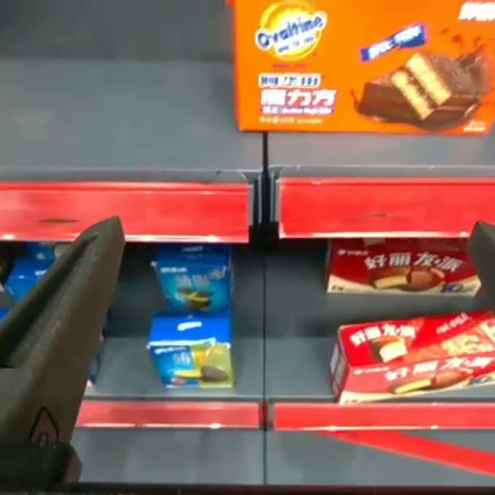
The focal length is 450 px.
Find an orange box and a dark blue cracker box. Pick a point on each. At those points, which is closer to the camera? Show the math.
Orange box: pixel (381, 66), depth ≈ 27.2 cm
Dark blue cracker box: pixel (189, 338), depth ≈ 52.8 cm
Compare the depths: 27.2 < 52.8
Closer to the camera: orange box
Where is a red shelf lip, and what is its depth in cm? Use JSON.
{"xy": [173, 212], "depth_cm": 29.2}
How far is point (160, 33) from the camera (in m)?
0.407
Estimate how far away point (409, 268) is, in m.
0.665
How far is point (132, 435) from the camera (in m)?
0.902
